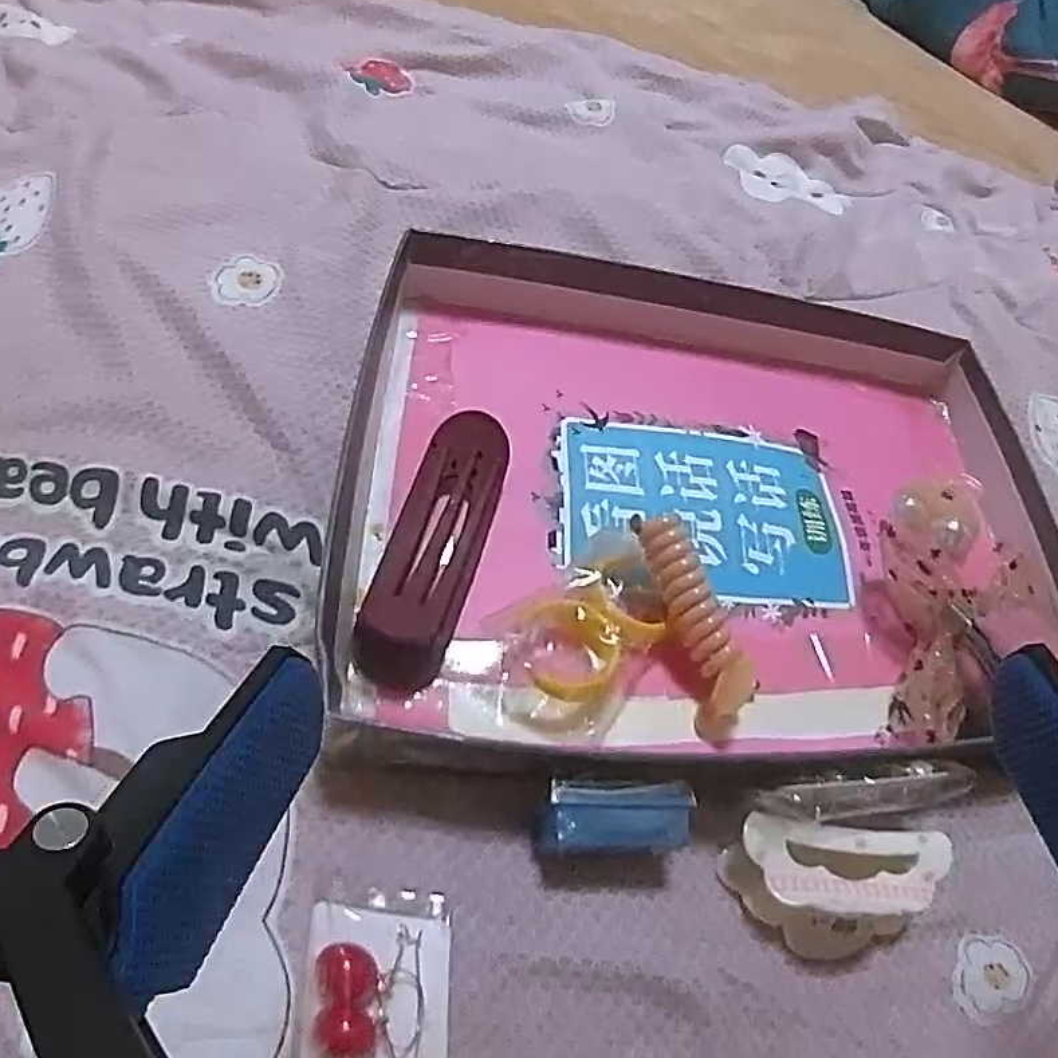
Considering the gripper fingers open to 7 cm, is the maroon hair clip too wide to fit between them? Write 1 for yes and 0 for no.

0

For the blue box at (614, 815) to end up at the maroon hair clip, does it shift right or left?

left

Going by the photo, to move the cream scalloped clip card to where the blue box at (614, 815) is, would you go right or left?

left

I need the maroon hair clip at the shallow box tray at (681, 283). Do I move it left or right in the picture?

right

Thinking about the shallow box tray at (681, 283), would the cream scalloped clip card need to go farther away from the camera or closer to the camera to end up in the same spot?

farther

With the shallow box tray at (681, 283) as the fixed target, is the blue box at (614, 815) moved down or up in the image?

up

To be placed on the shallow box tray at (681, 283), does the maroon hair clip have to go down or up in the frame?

up

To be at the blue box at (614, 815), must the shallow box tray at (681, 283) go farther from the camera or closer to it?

closer

